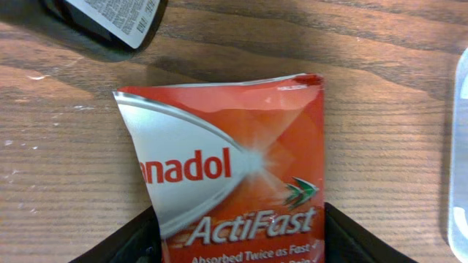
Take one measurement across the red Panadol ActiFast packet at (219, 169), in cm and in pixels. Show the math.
Physical size ≈ 5.9 cm
Edges: (142, 171), (324, 168)
Size in pixels = √((324 − 142)² + (171 − 168)²) = 182 px
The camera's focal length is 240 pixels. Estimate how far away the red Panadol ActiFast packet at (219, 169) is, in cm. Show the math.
Depth = focal length × physical size ÷ size in pixels = 240 × 5.9 ÷ 182 = 7.8 cm
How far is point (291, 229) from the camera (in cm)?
7.6
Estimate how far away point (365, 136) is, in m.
0.116
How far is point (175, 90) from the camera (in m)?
0.076
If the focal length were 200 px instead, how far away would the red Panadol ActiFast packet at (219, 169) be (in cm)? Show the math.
Depth = focal length × physical size ÷ size in pixels = 200 × 5.9 ÷ 182 = 6.5 cm
